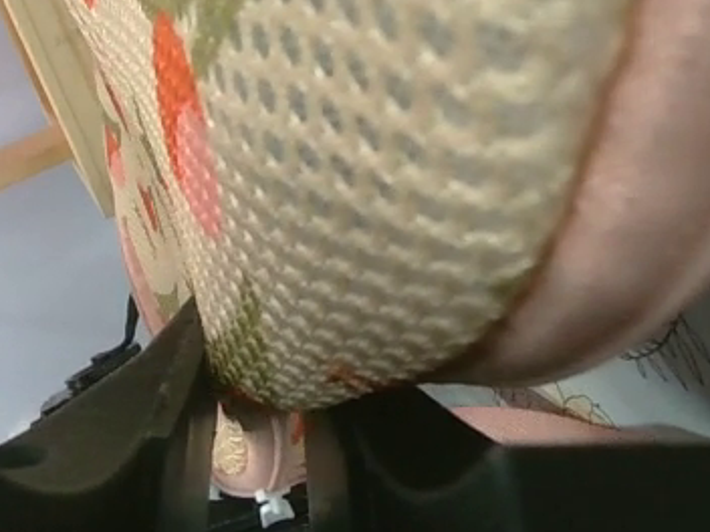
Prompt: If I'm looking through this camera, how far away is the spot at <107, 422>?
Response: roughly 8.4 cm

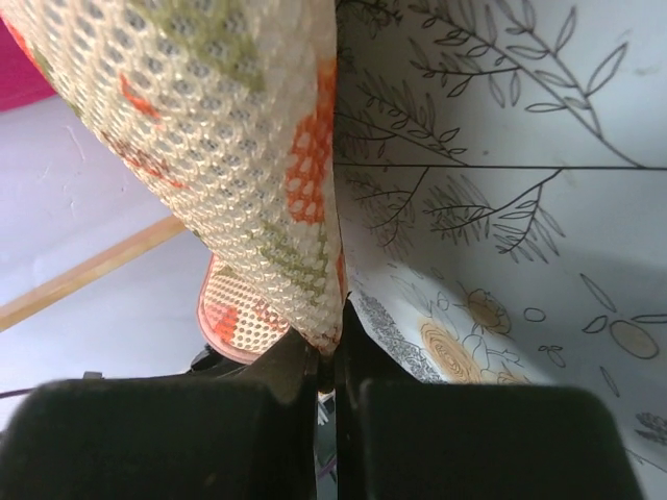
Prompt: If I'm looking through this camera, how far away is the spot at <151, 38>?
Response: roughly 5.0 cm

